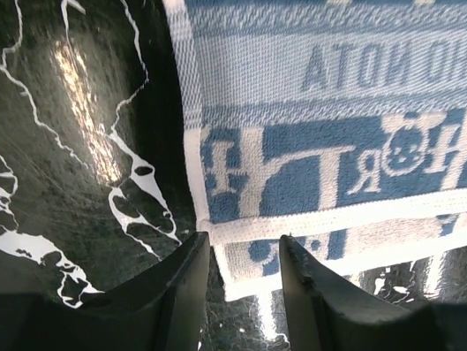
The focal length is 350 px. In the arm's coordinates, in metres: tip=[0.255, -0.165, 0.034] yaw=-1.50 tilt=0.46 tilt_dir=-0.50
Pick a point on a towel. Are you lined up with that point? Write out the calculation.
Towel: at (356, 113)
Going straight down, the gripper lands at: (235, 226)
Gap right in the picture ≈ 0.053 m
Gap up in the picture ≈ 0.050 m
Picture right, in the arm's axes = (cos(yaw), sin(yaw)) = (cos(-1.50), sin(-1.50)) = (0.071, -0.997)
Picture up, in the arm's axes = (-sin(yaw), cos(yaw)) = (0.997, 0.071)
Move = gap right × picture right + gap up × picture up = 0.053 × (0.071, -0.997) + 0.050 × (0.997, 0.071) = (0.054, -0.049) m
Goal = tip + move = (0.255, -0.165) + (0.054, -0.049) = (0.309, -0.214) m
Length of the move = √(0.054² + (-0.049)²) = 0.073 m
Lined up (within 0.02 m)? 0.073 ≥ 0.02, so no
